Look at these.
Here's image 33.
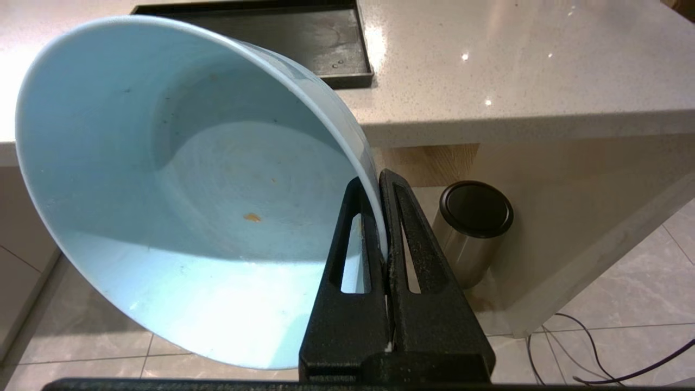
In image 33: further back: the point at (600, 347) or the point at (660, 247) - The point at (660, 247)
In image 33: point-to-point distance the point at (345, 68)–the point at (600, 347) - 1.136 metres
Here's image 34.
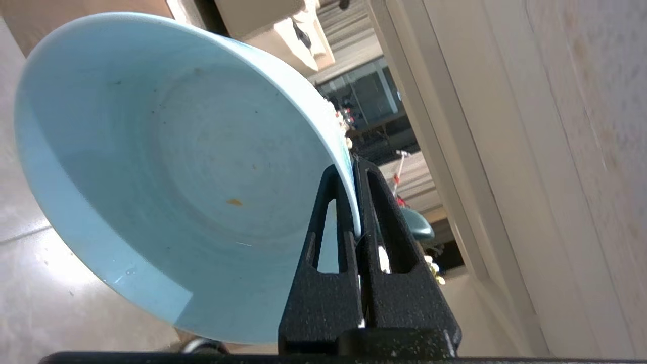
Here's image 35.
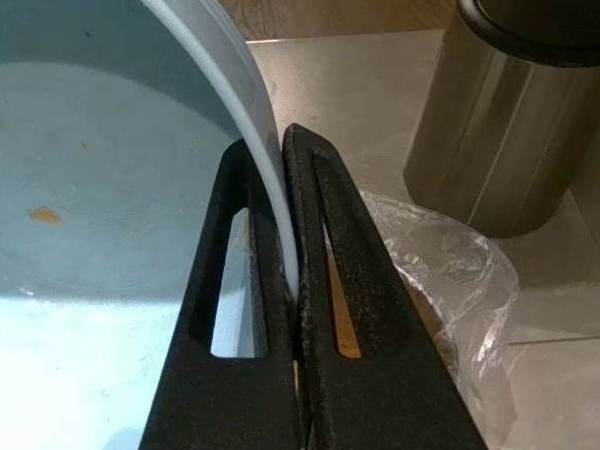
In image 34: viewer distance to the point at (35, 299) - 0.653 metres
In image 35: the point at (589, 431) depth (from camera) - 0.790 metres
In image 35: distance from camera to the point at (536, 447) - 0.774 metres
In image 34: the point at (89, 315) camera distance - 0.747 metres
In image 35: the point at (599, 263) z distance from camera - 0.916 metres
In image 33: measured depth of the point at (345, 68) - 0.456 metres
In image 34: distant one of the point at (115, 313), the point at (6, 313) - The point at (115, 313)
